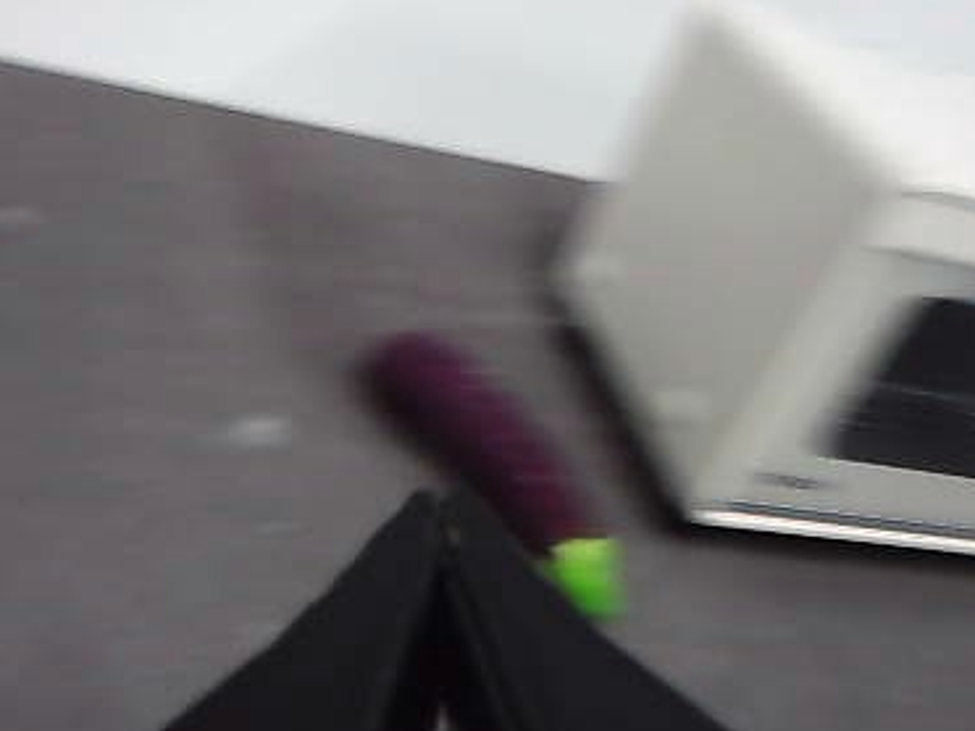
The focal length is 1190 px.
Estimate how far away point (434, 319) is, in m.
0.646
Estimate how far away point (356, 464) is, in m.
0.516
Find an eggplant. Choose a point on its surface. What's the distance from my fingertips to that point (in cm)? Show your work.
Where the fingertips would meet: at (446, 574), depth: about 12.3 cm
Eggplant: at (487, 443), depth: about 51.0 cm
Ahead = object depth - fingertip depth = 51.0 - 12.3 = 38.7 cm
Right of the fingertips: about 2.0 cm
Down from the fingertips: about 3.7 cm
Total distance = sqrt(ahead^2 + right^2 + down^2) = sqrt(38.7^2 + 2.0^2 + 3.7^2) = 38.9 cm
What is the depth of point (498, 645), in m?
0.093
